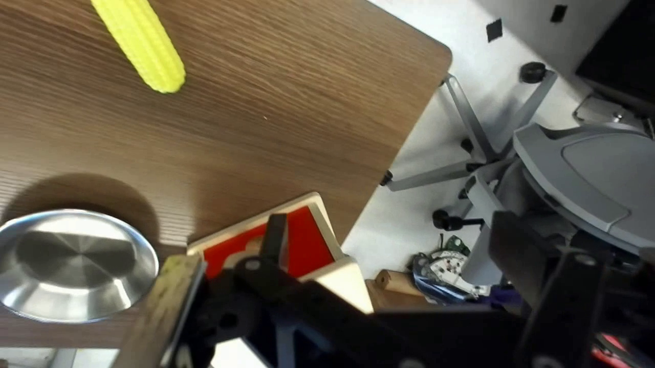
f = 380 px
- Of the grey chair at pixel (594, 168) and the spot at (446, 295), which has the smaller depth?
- the grey chair at pixel (594, 168)
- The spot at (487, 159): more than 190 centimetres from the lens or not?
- no
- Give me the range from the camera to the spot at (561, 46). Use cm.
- 118.9 centimetres
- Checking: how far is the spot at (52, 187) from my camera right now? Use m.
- 0.314 metres
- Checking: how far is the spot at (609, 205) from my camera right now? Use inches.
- 26.3 inches
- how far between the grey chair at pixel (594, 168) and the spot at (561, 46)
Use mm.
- 648 millimetres
